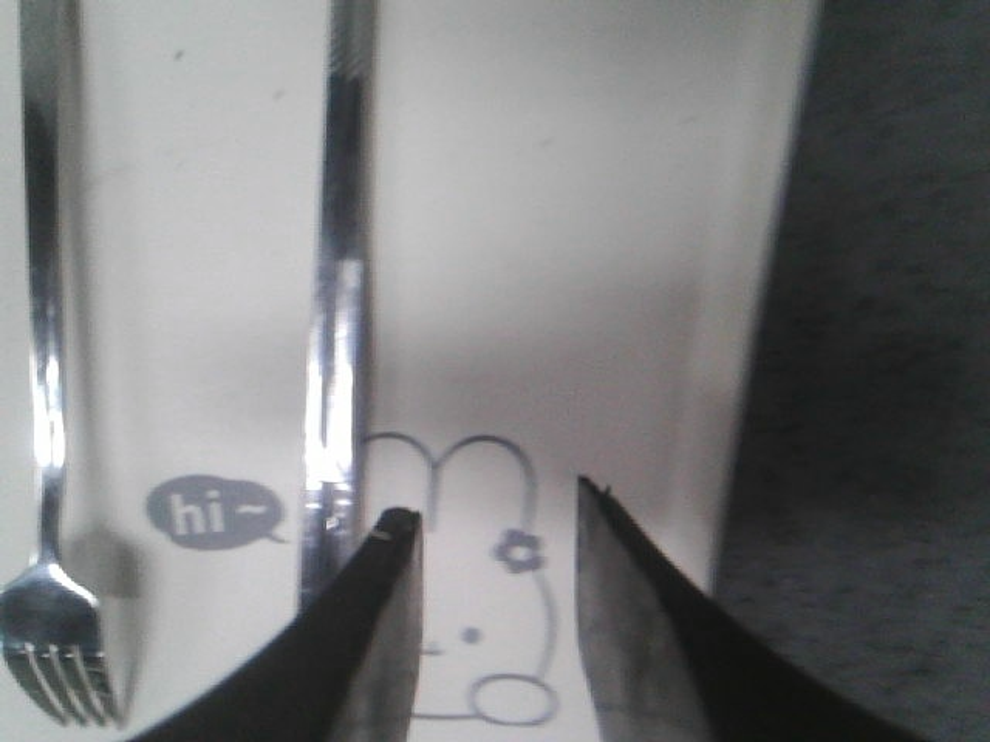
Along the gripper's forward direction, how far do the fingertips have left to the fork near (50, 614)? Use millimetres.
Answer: 38mm
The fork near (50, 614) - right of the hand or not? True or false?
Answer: false
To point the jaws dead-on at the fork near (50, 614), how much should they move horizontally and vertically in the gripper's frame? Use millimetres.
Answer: left by 99mm / down by 41mm
